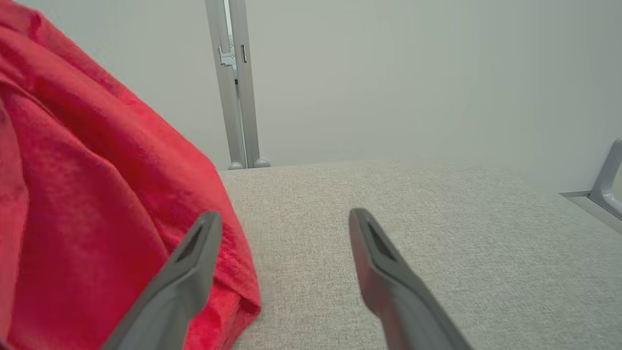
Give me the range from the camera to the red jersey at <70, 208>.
The red jersey at <70, 208> lies at roughly 14.8 centimetres from the camera.
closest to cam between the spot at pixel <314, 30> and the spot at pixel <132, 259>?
Between the spot at pixel <132, 259> and the spot at pixel <314, 30>, the nearer to the camera turns out to be the spot at pixel <132, 259>.
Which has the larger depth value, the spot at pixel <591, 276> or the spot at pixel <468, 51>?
From the camera's viewpoint, the farther of the spot at pixel <591, 276> and the spot at pixel <468, 51> is the spot at pixel <468, 51>.
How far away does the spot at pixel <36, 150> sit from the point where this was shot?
The spot at pixel <36, 150> lies at roughly 13.9 centimetres from the camera.
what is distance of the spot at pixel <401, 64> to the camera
Along the camera's viewing axis, the spot at pixel <401, 64> is 75.1 centimetres out.
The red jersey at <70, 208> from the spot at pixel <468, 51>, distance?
In the real scene, the red jersey at <70, 208> and the spot at pixel <468, 51> are separated by 82.0 centimetres, point to point.
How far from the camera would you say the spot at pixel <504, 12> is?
Measured from the camera, the spot at pixel <504, 12> is 73.0 centimetres away.
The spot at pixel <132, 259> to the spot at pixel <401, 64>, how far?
In the real scene, the spot at pixel <132, 259> and the spot at pixel <401, 64> are separated by 71.9 centimetres, point to point.
